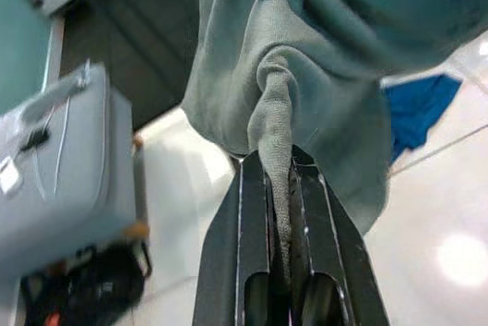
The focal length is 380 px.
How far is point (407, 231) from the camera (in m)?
0.817
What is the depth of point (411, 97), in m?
0.971
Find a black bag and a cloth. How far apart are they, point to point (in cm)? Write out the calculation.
Black bag: pixel (82, 302), depth ≈ 89.8 cm
Cloth: pixel (419, 102), depth ≈ 96.1 cm
Difference in the image plane ≈ 97.2 cm
Depth difference = 96.1 - 89.8 = 6.3 cm
Straight-line distance = √(difference in the image plane² + depth difference²) = √(97.2² + 6.3²) = 97.4 cm
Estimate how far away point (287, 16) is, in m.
0.122
